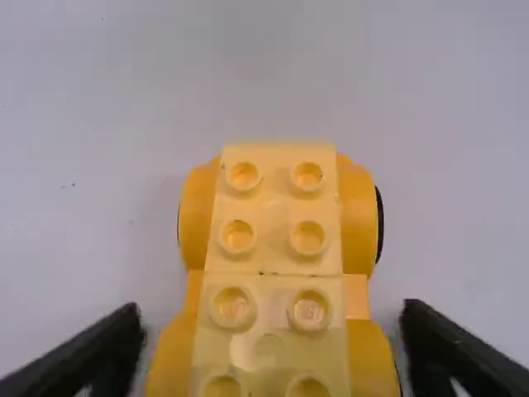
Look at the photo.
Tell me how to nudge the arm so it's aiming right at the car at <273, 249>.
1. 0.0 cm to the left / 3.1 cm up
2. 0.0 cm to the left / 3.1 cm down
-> 1
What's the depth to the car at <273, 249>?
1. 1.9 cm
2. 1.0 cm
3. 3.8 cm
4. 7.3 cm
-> 4
